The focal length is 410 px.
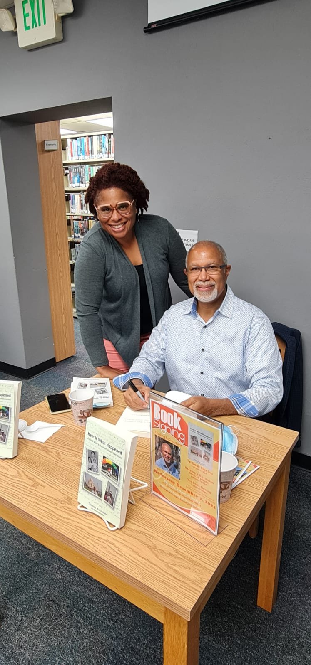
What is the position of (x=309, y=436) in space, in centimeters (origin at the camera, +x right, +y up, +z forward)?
(89, -60, 240)

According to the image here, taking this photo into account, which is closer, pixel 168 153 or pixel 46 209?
pixel 168 153

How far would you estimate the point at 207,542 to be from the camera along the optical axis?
0.94 m

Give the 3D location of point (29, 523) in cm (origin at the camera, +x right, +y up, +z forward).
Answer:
(-36, -54, 117)

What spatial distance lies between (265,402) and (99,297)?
864mm

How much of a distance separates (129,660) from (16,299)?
2906 mm

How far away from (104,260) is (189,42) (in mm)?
1366

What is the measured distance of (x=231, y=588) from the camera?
1.68 metres

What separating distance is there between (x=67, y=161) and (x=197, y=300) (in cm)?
462

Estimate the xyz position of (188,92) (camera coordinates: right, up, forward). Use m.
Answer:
(0.18, 1.34, 2.30)

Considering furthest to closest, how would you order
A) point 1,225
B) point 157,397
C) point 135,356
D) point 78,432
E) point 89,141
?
1. point 89,141
2. point 1,225
3. point 135,356
4. point 78,432
5. point 157,397

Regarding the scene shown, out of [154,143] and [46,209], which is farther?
[46,209]

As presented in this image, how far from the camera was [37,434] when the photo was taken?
138cm

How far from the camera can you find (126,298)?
76.2 inches

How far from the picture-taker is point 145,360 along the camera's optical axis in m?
1.77

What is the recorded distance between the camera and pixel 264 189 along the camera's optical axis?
2178mm

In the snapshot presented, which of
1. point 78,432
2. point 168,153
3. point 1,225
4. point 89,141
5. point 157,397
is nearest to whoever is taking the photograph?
point 157,397

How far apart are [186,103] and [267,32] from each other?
1.70ft

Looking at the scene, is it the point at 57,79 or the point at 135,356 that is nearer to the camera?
the point at 135,356

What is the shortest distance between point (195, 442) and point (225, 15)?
7.21ft

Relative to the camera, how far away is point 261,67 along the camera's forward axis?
2049 mm

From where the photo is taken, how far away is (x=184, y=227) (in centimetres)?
253

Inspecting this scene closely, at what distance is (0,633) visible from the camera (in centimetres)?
153
